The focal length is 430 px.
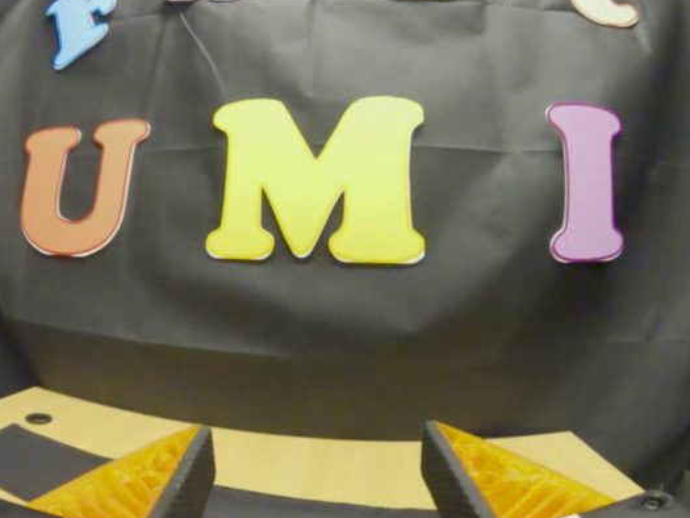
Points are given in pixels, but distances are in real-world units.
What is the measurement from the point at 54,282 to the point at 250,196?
0.434 meters

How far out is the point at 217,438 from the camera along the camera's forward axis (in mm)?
655

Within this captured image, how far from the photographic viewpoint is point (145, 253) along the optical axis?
673mm

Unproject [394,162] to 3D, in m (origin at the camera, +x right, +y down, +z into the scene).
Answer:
(0.081, -0.174, 0.655)

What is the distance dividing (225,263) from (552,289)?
0.545 metres

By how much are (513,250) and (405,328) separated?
223mm

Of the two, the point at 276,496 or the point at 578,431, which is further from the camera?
the point at 578,431

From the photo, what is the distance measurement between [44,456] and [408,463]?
0.579 metres

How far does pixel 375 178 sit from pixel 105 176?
1.599 feet

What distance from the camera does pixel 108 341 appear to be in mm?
679

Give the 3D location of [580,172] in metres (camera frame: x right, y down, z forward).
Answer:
(0.405, -0.165, 0.631)

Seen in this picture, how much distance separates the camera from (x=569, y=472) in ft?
1.693

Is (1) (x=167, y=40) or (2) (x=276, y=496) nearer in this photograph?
(2) (x=276, y=496)

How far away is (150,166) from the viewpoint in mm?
676

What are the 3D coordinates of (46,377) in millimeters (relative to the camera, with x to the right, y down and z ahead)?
(-646, 298, 721)

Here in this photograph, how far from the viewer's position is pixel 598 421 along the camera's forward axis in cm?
66.6

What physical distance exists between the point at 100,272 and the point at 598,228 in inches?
34.84

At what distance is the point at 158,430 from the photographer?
671 millimetres

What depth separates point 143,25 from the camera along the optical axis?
677mm

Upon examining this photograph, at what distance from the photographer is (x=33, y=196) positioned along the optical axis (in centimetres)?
65.6
